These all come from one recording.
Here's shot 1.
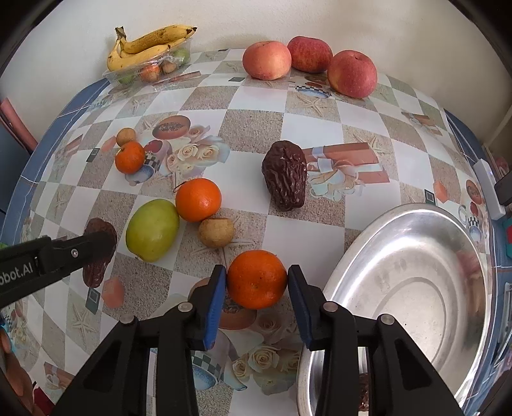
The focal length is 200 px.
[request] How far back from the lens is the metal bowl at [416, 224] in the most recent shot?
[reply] About 0.132 m.
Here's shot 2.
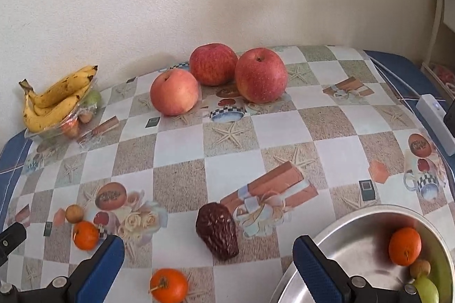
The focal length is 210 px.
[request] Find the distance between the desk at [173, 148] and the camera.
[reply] About 0.280 m.
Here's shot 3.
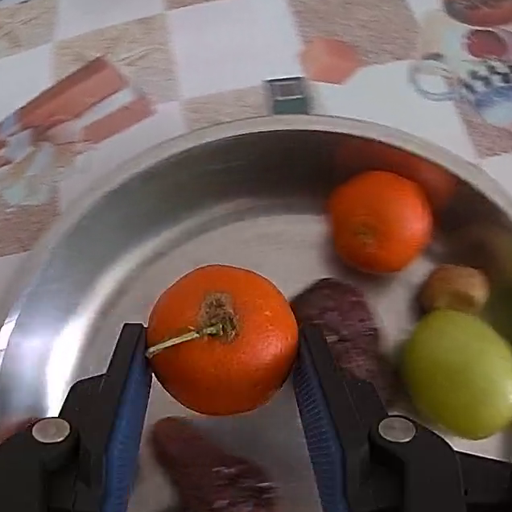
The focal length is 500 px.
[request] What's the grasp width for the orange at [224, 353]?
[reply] About 0.035 m.
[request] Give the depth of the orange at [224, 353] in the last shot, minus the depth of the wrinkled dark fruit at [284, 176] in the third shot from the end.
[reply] -0.044 m.
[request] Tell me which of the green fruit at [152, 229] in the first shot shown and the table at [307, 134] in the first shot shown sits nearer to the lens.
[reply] The green fruit.
